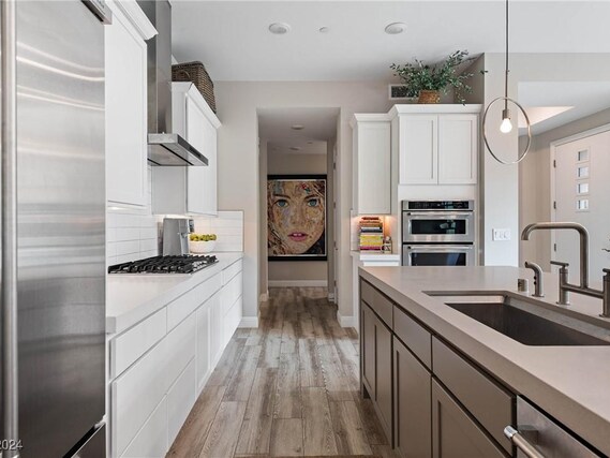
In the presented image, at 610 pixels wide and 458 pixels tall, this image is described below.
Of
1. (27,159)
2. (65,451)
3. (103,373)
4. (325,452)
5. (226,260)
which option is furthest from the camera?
(226,260)

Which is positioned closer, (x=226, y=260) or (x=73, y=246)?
(x=73, y=246)

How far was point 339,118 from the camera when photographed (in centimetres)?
462

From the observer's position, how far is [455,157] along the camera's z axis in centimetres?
394

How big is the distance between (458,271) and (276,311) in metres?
3.46

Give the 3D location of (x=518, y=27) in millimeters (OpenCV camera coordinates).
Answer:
(1862, -1760, 3370)

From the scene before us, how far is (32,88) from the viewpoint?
89cm

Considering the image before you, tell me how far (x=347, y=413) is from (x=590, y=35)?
3.93 meters

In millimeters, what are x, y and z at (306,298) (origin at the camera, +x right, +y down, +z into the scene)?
(18, 1158, 6426)

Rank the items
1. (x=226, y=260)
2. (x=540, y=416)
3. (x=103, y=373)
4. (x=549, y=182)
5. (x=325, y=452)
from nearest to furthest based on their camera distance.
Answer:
(x=540, y=416) < (x=103, y=373) < (x=325, y=452) < (x=226, y=260) < (x=549, y=182)

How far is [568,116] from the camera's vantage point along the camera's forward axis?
514 centimetres

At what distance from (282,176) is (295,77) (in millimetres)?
3338

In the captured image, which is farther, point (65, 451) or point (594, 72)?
point (594, 72)

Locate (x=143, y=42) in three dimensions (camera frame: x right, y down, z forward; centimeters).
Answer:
(-87, -101, 209)

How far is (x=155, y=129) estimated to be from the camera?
8.17ft

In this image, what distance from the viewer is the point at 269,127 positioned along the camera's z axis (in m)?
5.48

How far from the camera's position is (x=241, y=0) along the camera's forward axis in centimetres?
295

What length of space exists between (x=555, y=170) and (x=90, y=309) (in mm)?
6419

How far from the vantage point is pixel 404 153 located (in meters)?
3.95

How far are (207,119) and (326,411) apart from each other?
9.45ft

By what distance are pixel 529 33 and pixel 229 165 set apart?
3.25m

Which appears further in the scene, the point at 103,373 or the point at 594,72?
the point at 594,72

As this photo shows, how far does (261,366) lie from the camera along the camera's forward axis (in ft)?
10.8
